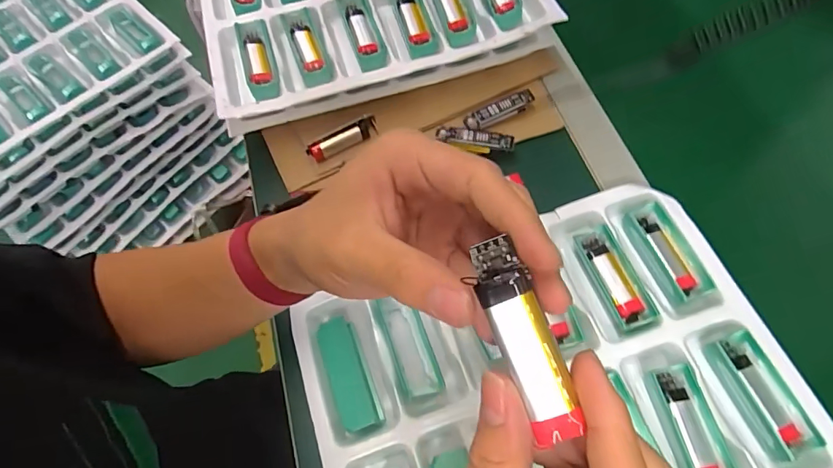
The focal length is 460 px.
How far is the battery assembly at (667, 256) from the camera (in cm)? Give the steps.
Endpoints: (643, 216), (692, 292)
True size ≈ 7.0 cm
Apparent size = √((692 - 643)² + (292 - 216)²) = 90 px
Distance = focal length · true size / apparent size = 460 · 7.0 / 90 = 35.8 cm
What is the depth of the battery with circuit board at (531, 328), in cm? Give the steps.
Endpoints: (485, 240), (565, 440)
True size ≈ 7.0 cm
Apparent size = √((565 - 485)² + (440 - 240)²) = 215 px
Distance = focal length · true size / apparent size = 460 · 7.0 / 215 = 15.0 cm
